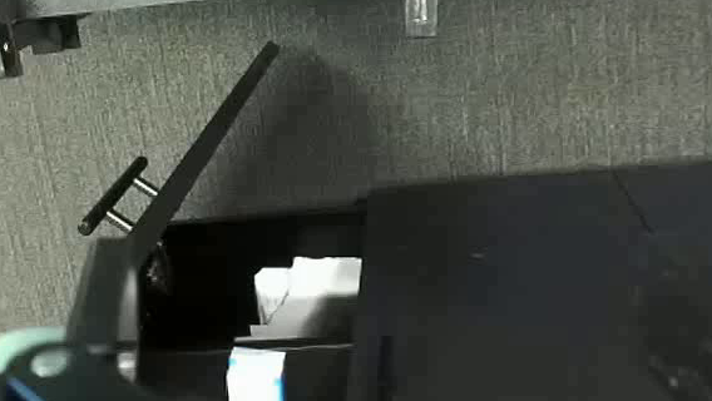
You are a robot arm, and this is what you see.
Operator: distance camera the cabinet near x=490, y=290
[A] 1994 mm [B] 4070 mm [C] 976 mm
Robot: C
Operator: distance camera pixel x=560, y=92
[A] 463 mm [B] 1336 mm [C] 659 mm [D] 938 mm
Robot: B
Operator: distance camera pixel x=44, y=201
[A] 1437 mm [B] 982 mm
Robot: A
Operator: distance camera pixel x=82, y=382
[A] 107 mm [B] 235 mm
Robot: A
